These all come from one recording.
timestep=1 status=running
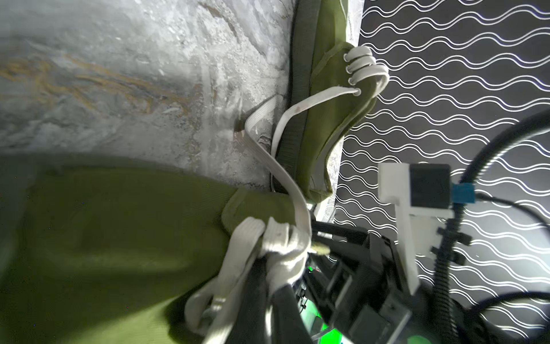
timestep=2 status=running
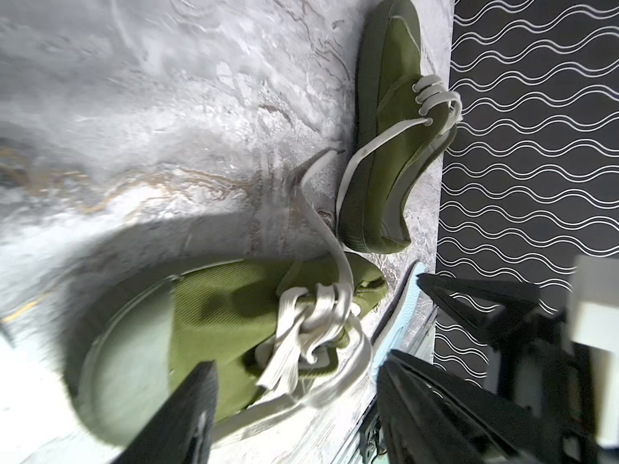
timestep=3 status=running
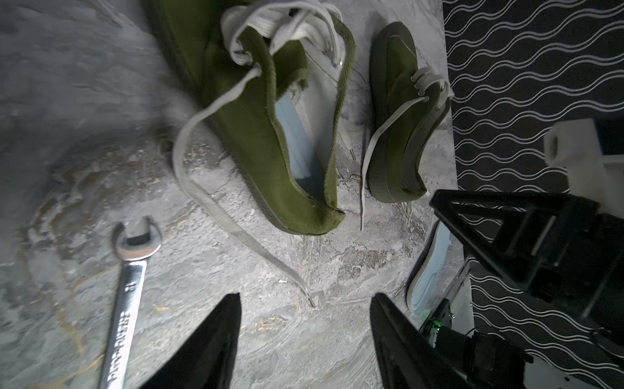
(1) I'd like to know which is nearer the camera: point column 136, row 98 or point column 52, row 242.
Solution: That would be point column 52, row 242.
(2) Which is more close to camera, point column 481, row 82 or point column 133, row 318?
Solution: Looks like point column 133, row 318.
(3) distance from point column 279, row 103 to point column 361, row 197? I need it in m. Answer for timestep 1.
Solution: approx 0.567 m
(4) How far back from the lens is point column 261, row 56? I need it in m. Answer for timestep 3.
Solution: Close to 0.136 m.
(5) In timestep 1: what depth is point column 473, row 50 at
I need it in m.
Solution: Maybe 0.450 m.
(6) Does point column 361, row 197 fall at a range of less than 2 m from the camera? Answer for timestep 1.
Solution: yes
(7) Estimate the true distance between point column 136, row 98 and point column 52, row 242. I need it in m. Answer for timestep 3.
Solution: Estimated: 0.098 m.
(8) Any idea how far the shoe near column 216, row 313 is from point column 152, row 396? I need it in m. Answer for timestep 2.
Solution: It comes to 0.053 m.
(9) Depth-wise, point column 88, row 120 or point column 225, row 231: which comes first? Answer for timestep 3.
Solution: It's point column 88, row 120.
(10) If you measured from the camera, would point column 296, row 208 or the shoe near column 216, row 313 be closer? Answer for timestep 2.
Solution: That would be the shoe near column 216, row 313.
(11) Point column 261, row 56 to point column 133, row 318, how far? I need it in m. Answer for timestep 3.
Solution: Around 0.186 m.
